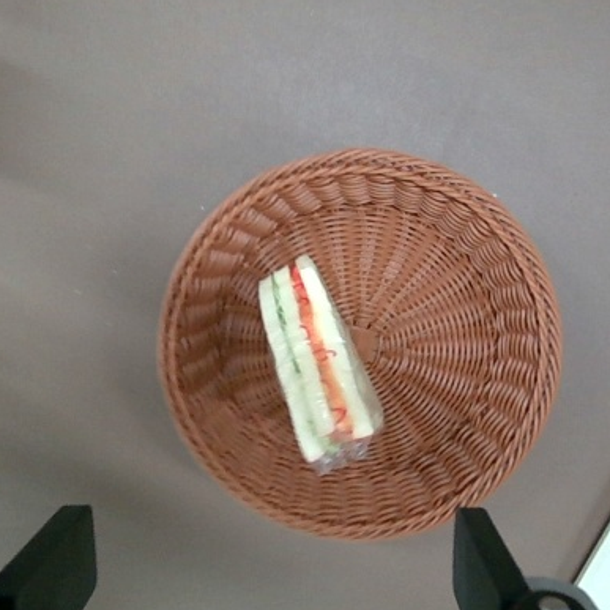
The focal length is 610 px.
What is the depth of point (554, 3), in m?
0.448
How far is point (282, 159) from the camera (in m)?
0.476
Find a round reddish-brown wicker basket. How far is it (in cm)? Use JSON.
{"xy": [434, 273], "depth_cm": 47.1}
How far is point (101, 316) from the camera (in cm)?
50.4
